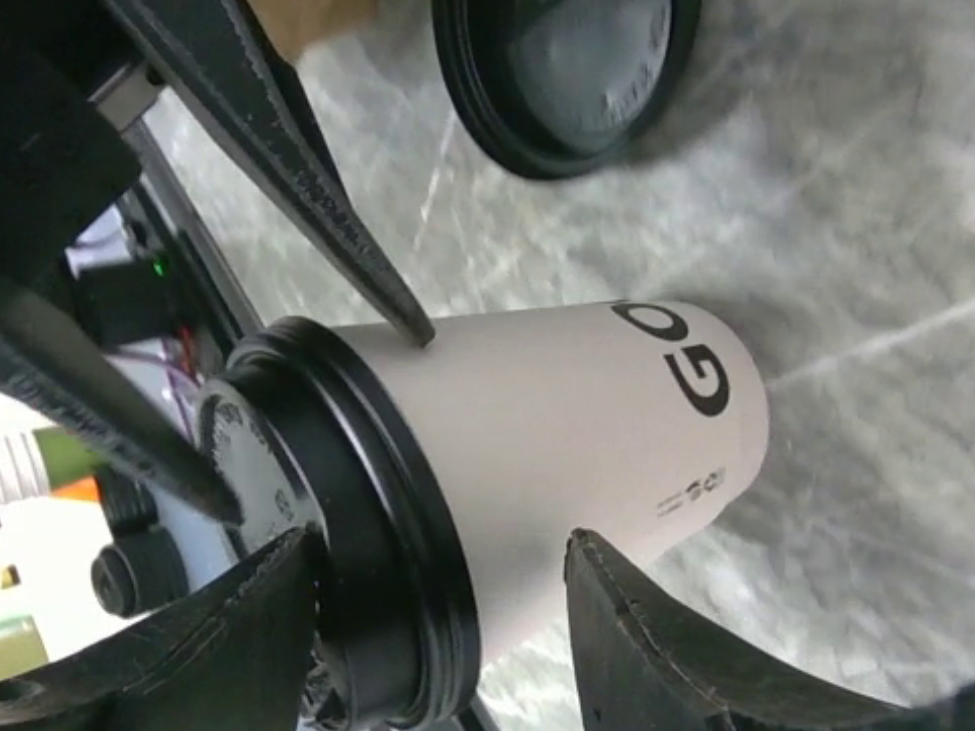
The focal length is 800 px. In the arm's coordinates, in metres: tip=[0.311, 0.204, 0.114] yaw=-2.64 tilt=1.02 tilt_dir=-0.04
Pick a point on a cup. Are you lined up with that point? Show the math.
Cup: pixel (446, 466)
Spot straight below the gripper: (721, 445)
Error right in the image ≈ 0.003 m
Error up in the image ≈ 0.018 m, ignoring height (the point only appears below the landing spot because of the viewpoint)
Image right, in the arm's axes = (cos(yaw), sin(yaw)) = (cos(-2.64), sin(-2.64)) = (-0.877, -0.481)
Image up, in the arm's axes = (-sin(yaw), cos(yaw)) = (0.481, -0.877)
Move = error right × image right + error up × image up = 0.003 × (-0.877, -0.481) + 0.018 × (0.481, -0.877) = (0.006, -0.017) m
New position = tip + move = (0.311, 0.204) + (0.006, -0.017) = (0.317, 0.187) m
Distance to move = √(0.006² + (-0.017)²) = 0.018 m
Lined up (within 0.02 m)? 0.018 < 0.02, so yes
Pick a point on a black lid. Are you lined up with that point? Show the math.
Black lid: pixel (563, 57)
Spot straight below the gripper: (721, 445)
Error right in the image ≈ -0.078 m
Error up in the image ≈ 0.087 m
Image right, in the arm's axes = (cos(yaw), sin(yaw)) = (cos(-2.64), sin(-2.64)) = (-0.877, -0.481)
Image up, in the arm's axes = (-sin(yaw), cos(yaw)) = (0.481, -0.877)
Move = error right × image right + error up × image up = -0.078 × (-0.877, -0.481) + 0.087 × (0.481, -0.877) = (0.110, -0.039) m
New position = tip + move = (0.311, 0.204) + (0.110, -0.039) = (0.421, 0.165) m
Distance to move = √(0.110² + (-0.039)²) = 0.117 m
Lined up (within 0.02 m)? 0.117 ≥ 0.02, so no
